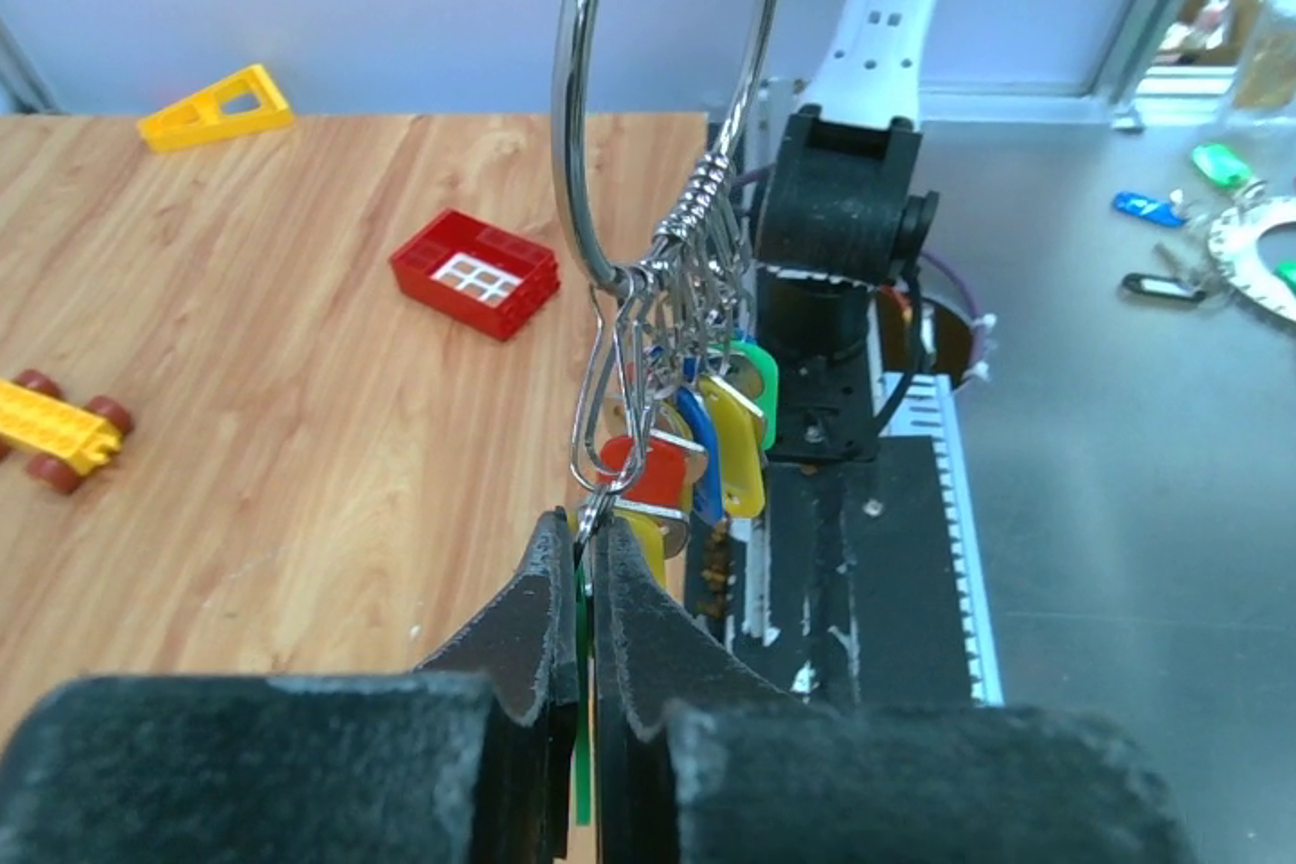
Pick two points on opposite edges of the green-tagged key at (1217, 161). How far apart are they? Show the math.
True span ≈ 4.6 cm
Endpoints: (1201, 145), (1243, 187)
Span in pixels = sqrt((1243 - 1201)^2 + (187 - 145)^2) = 59 px
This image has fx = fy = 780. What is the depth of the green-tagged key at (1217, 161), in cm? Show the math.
Distance = focal length * true span / span in pixels = 780 * 4.6 / 59 = 60.8 cm
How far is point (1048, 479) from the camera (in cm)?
43.3
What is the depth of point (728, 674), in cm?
7.9
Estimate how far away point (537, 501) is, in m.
0.45
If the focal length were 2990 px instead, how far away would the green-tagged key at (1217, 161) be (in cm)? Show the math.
Distance = focal length * true span / span in pixels = 2990 * 4.6 / 59 = 233.1 cm
